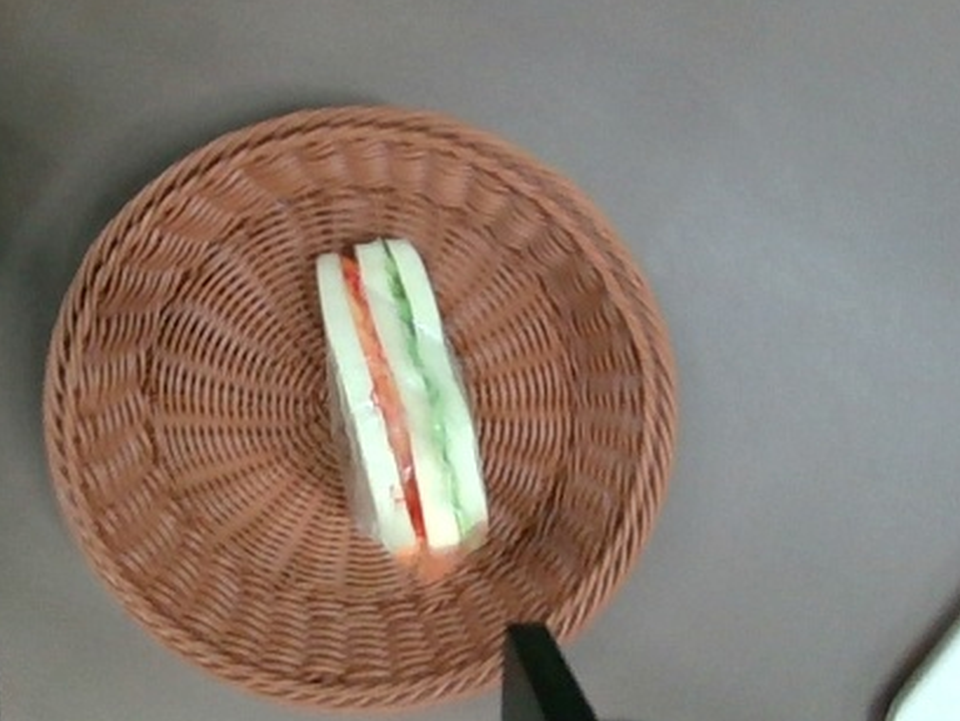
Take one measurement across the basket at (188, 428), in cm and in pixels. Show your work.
True size ≈ 28.8 cm
Edges: (97, 570), (620, 247)
Size in the image = sqrt((620 - 97)^2 + (570 - 247)^2) = 615 px
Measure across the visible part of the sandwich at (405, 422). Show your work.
True size ≈ 15.2 cm
Edges: (375, 243), (431, 576)
Size in the image = sqrt((431 - 375)^2 + (576 - 243)^2) = 338 px
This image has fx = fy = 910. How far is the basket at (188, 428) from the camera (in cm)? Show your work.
Distance from the camera = focal length * true size / size in the image = 910 * 28.8 / 615 = 42.6 cm
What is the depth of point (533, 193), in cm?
39.8
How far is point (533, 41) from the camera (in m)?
0.439
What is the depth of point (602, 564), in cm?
43.3
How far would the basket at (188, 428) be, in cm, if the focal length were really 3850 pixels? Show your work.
Distance from the camera = focal length * true size / size in the image = 3850 * 28.8 / 615 = 180.3 cm
